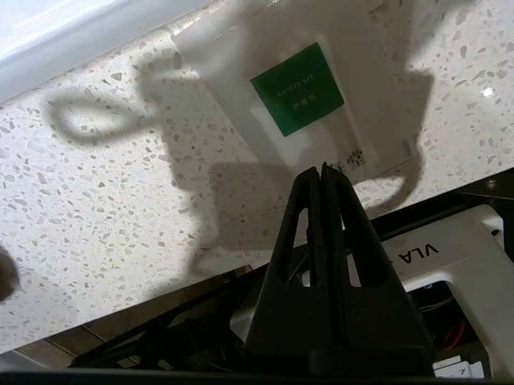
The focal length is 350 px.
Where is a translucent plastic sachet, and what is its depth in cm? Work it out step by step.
Position in the image: (323, 81)
Edge pixels: (228, 117), (381, 52)
Apparent size = √((381 - 228)² + (117 - 52)²) = 166 px
Real size ≈ 6.7 cm
Distance = focal length × real size / apparent size = 350 × 6.7 / 166 = 14.1 cm
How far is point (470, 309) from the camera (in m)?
0.267
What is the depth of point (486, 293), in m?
0.269
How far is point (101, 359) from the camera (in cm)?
37.4
